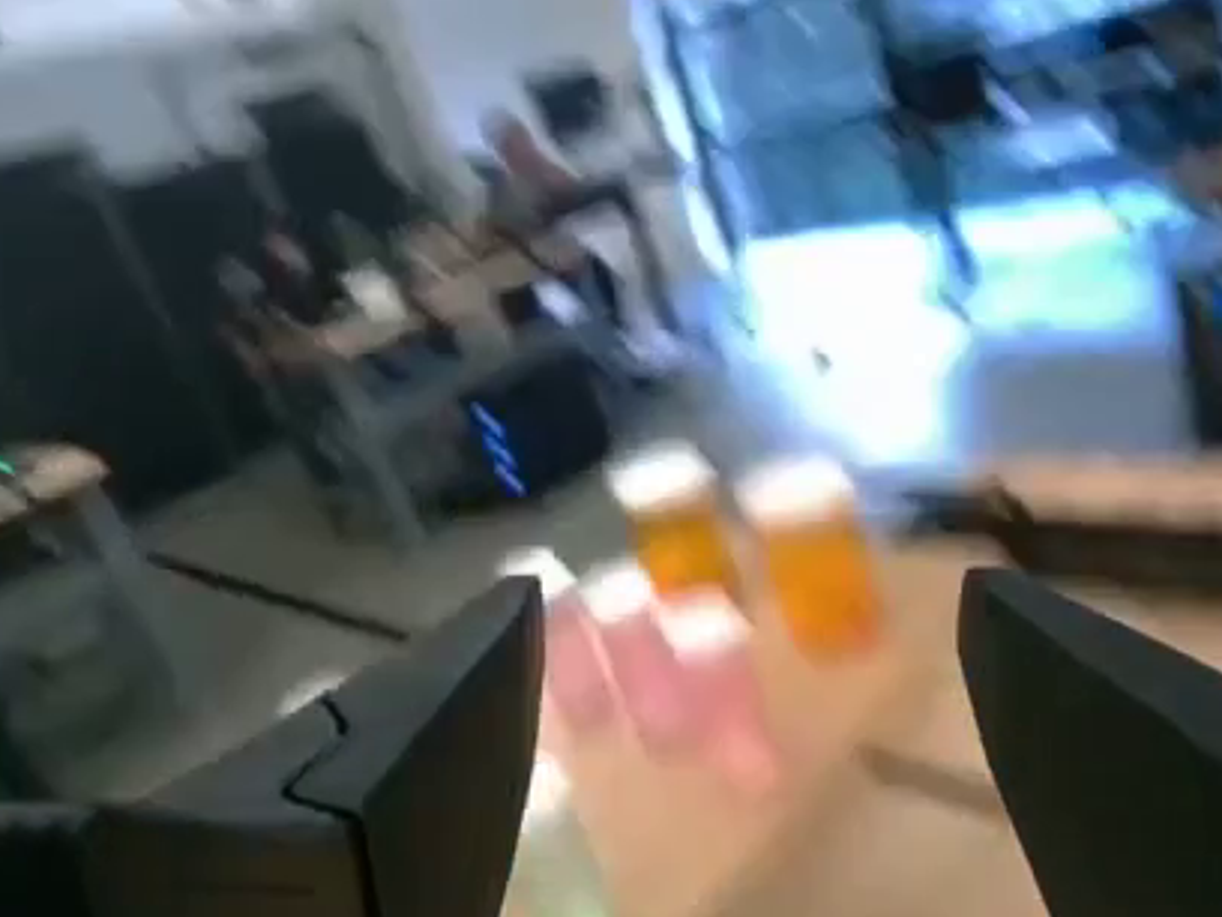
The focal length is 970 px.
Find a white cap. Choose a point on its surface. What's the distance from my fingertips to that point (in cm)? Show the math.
Where the fingertips would meet: at (749, 616), depth ~ 11.0 cm
White cap: at (660, 477), depth ~ 45.1 cm
Ahead = object depth - fingertip depth = 45.1 - 11.0 = 34.1 cm
Right of the fingertips ~ -1.0 cm
Down from the fingertips ~ -0.5 cm
Total distance = sqrt(ahead**2 + right**2 + down**2) = sqrt(34.1**2 + (-1.0)**2 + (-0.5)**2) = 34.1 cm
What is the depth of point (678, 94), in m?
4.757
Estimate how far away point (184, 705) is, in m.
2.802
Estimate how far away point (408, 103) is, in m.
4.449
